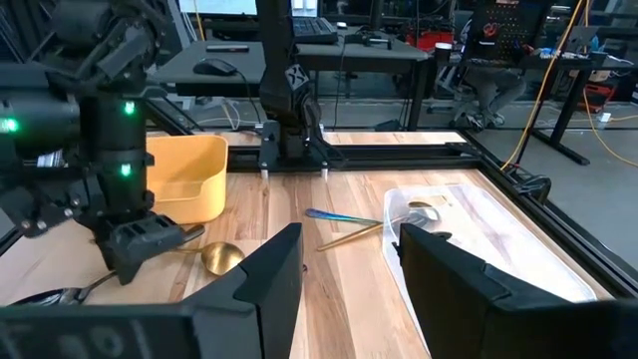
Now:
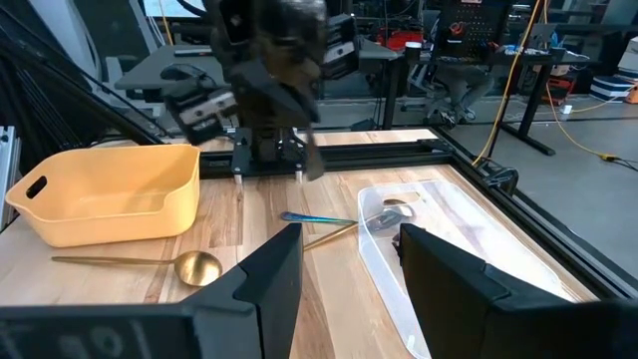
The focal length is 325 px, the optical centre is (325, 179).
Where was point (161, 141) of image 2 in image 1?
[192, 132]
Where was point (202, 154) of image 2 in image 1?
[231, 147]
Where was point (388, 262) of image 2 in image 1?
hidden
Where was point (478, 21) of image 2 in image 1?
[512, 22]
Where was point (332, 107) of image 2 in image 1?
[357, 106]
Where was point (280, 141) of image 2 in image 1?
[307, 138]
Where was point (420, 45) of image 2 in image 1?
[450, 46]
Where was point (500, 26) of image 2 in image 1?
[537, 28]
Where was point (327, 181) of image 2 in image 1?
[352, 181]
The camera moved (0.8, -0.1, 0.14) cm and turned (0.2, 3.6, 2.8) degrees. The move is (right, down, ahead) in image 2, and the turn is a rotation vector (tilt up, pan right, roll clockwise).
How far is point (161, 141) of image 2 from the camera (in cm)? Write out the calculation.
In image 1: (192, 132)
Lens distortion: small
Without the rotation = (192, 132) rotated by (-0.2, -3.6, -2.8) degrees = (165, 139)
Parallax in x = 165 − 161 = 4 px, too small to triangulate
Depth by eye ≈ 55.3 cm
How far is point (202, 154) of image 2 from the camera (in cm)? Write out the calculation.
In image 1: (231, 147)
Lens distortion: small
Without the rotation = (231, 147) rotated by (-0.2, -3.6, -2.8) degrees = (207, 153)
Parallax in x = 207 − 202 = 5 px, too small to triangulate
Depth by eye ≈ 61.7 cm
